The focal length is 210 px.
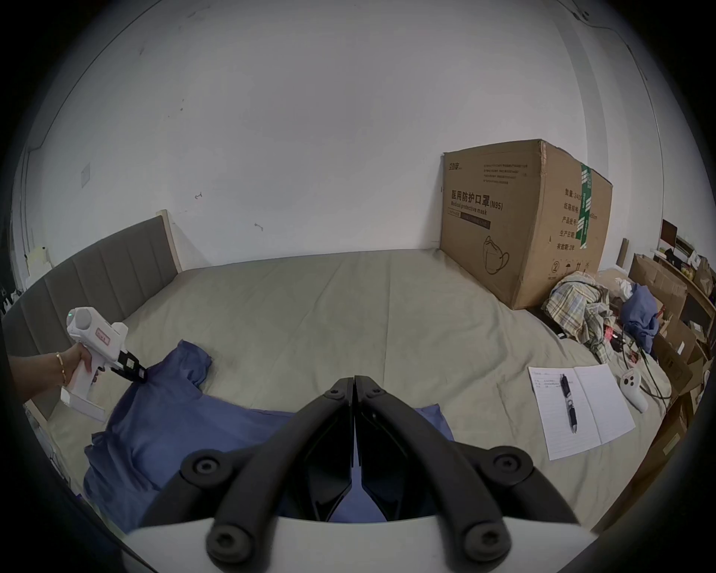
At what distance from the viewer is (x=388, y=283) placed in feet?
2.308

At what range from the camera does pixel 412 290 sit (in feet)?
2.143

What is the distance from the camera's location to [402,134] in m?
0.790

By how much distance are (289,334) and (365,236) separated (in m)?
0.667

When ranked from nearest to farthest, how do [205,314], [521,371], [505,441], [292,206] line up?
[505,441] → [521,371] → [205,314] → [292,206]

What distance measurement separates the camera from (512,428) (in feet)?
0.755

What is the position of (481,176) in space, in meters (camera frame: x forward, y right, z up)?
(0.607, 0.439, 0.395)

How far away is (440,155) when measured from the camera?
83.8 cm

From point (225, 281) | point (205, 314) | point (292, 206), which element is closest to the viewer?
point (205, 314)

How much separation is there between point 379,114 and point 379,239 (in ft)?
1.994

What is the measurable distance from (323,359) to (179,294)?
74.7cm

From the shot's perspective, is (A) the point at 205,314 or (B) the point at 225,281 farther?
(B) the point at 225,281

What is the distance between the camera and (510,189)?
47.7cm

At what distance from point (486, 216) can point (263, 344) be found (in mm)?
787

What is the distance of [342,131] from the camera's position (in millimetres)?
778

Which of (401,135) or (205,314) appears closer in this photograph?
(205,314)

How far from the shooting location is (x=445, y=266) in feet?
2.713

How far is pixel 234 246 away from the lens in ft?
3.220

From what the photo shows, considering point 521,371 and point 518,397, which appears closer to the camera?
point 518,397

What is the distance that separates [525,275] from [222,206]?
128.2 centimetres

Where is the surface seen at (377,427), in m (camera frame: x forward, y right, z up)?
(0.072, 0.008, -0.056)

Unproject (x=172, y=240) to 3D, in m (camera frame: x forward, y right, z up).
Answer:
(0.909, -1.080, 0.270)

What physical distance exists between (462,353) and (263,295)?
1.979ft
